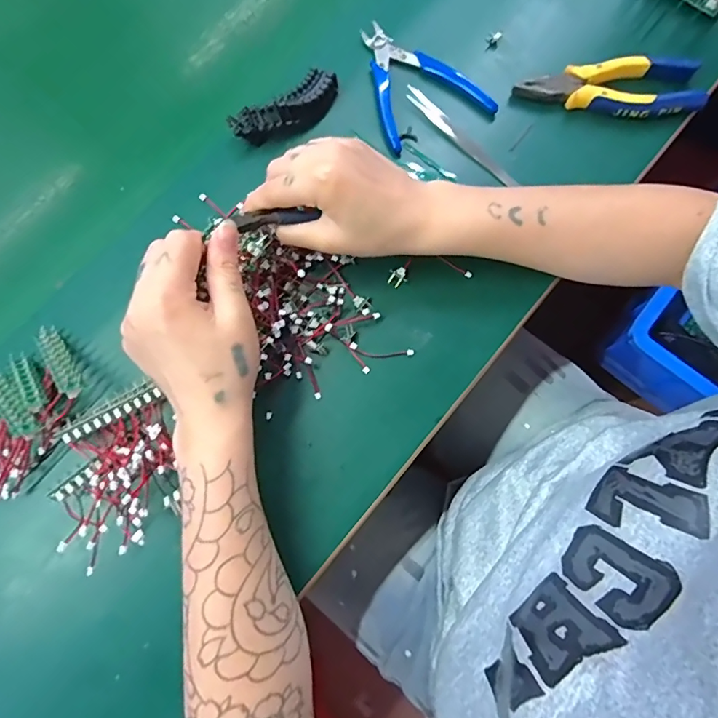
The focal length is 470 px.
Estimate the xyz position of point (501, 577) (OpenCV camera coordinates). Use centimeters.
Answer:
(10.7, 16.1, 36.2)

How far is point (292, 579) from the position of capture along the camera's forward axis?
0.334 meters

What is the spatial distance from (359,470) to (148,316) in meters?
0.183

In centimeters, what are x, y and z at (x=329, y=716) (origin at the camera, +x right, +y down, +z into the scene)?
(-5.3, 68.6, 97.6)

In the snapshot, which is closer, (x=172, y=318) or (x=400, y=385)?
(x=172, y=318)

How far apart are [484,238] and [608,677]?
0.253 meters

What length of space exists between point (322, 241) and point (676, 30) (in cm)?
42.3

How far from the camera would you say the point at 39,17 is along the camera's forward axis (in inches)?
24.70

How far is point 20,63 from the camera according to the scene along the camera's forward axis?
631 millimetres

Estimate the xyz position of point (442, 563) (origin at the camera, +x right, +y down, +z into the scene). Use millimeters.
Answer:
(81, 193, 465)

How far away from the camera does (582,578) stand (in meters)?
0.285

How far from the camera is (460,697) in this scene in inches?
12.10

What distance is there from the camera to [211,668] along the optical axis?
0.927 feet

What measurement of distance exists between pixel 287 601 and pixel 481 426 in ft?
0.910

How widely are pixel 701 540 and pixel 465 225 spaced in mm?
224

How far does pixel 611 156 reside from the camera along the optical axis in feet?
1.345

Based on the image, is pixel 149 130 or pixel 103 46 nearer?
pixel 103 46

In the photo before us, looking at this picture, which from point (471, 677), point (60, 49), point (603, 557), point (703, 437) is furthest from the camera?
point (60, 49)

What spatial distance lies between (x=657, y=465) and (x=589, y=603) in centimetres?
8.5

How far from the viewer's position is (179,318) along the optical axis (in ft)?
0.890

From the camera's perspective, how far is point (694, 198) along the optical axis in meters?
0.316

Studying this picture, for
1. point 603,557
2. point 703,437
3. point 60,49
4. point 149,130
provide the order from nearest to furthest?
point 703,437 < point 603,557 < point 60,49 < point 149,130

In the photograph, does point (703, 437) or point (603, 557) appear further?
point (603, 557)
